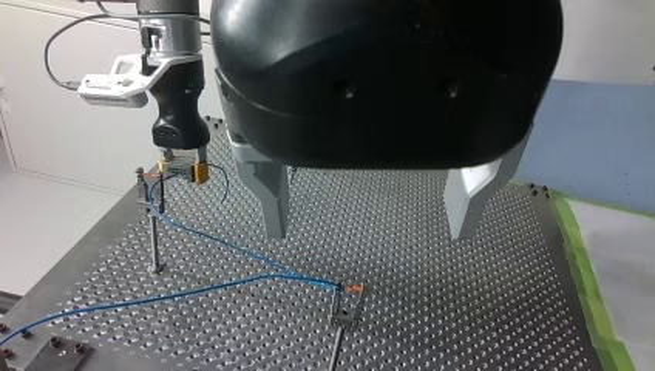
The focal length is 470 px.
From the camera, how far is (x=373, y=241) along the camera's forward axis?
82.8 cm

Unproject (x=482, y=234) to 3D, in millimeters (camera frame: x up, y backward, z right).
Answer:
(-73, -898, 289)

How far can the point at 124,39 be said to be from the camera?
159.0cm

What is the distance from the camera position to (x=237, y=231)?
0.795 m

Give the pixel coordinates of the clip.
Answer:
(348,297)

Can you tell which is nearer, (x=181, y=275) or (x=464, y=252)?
(x=181, y=275)

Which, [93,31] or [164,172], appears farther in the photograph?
[93,31]

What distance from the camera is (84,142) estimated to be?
1855 mm

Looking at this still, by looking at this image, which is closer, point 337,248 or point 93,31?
point 337,248

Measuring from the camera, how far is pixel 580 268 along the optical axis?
85.7 cm

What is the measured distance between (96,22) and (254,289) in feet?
4.330

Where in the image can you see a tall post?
(156,240)

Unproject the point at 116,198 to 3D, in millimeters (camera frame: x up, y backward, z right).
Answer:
(-10, -1958, -892)

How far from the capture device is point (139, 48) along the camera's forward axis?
5.244 ft

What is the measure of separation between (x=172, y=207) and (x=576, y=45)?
1.160 metres

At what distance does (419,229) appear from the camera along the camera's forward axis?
2.884 ft

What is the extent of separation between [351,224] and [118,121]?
1.285 metres

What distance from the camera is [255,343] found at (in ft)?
1.997

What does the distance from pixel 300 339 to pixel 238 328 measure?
83mm
